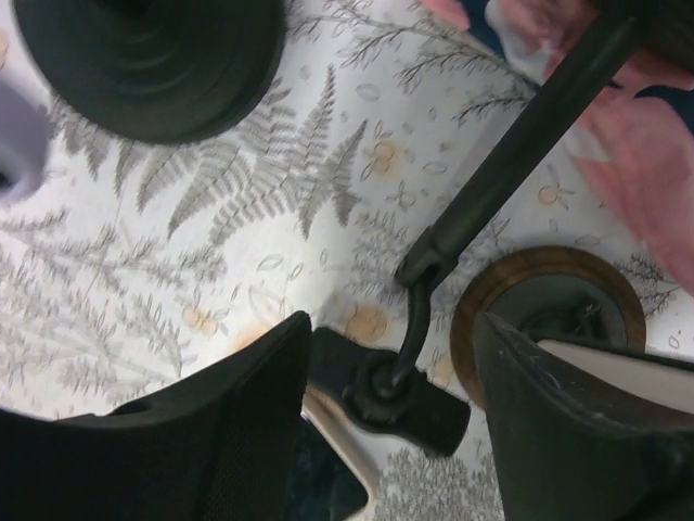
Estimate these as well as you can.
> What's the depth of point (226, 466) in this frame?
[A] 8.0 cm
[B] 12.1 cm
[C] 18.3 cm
[A] 8.0 cm
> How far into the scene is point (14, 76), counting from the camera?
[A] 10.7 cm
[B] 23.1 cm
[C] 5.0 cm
[B] 23.1 cm
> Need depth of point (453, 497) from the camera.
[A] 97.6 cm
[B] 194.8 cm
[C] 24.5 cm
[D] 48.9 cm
[C] 24.5 cm
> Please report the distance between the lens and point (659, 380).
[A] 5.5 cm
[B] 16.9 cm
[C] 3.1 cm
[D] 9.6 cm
[D] 9.6 cm
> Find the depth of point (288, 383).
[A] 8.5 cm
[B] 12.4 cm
[B] 12.4 cm
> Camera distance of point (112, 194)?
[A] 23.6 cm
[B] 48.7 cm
[A] 23.6 cm
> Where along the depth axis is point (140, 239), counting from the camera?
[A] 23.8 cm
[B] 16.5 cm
[A] 23.8 cm
